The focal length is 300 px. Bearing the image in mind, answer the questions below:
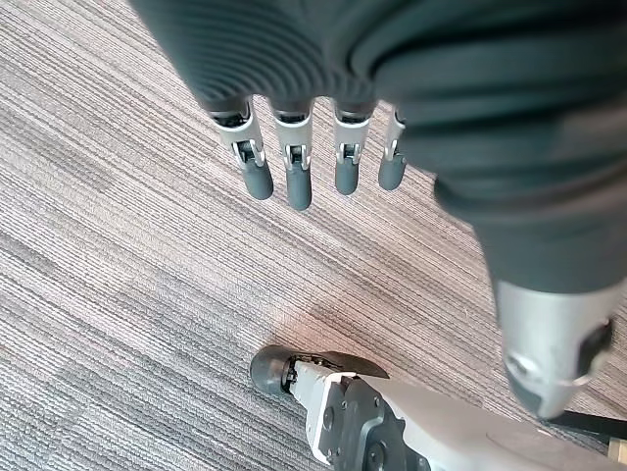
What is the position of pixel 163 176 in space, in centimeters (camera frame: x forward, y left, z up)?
(43.8, 23.6, 10.0)

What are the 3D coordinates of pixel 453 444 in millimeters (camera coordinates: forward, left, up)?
(96, -43, -66)

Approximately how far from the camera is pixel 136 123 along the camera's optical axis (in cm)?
44.3

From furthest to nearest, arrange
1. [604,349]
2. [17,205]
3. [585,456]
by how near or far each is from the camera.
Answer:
[17,205] > [585,456] > [604,349]

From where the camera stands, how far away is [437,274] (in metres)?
0.489

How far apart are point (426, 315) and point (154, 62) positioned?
0.590 meters

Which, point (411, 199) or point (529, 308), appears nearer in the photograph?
point (529, 308)

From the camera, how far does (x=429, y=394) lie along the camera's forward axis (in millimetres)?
144

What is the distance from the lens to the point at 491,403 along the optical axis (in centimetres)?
45.5

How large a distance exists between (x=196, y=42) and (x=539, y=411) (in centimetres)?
11.5

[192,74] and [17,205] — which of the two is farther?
[17,205]

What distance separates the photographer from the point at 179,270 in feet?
1.382

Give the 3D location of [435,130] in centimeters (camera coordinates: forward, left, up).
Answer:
(4.7, -1.8, 1.8)

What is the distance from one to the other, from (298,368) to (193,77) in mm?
350

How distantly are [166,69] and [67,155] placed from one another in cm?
19.8

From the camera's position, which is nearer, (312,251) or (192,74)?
(192,74)

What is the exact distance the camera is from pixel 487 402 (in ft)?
1.490

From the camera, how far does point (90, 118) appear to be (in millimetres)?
430

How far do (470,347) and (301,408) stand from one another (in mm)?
280

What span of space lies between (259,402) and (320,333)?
0.405ft

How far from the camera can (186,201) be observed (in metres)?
0.439

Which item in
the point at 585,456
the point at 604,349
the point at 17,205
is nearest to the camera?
the point at 604,349

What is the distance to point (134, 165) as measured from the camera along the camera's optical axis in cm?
43.2
